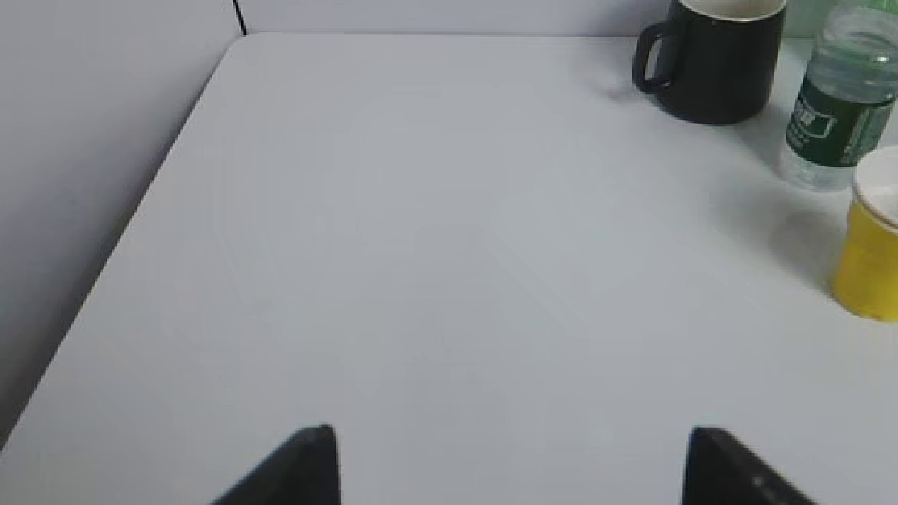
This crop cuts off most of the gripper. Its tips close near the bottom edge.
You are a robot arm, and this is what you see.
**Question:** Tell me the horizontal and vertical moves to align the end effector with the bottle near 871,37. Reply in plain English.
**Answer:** To aim the arm at the bottle near 871,37, jog it 222 mm right and 48 mm up.

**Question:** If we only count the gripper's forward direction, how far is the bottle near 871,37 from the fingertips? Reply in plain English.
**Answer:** Counting only the direction the gripper points, the bottle near 871,37 is ahead of the jaw tips by 379 mm.

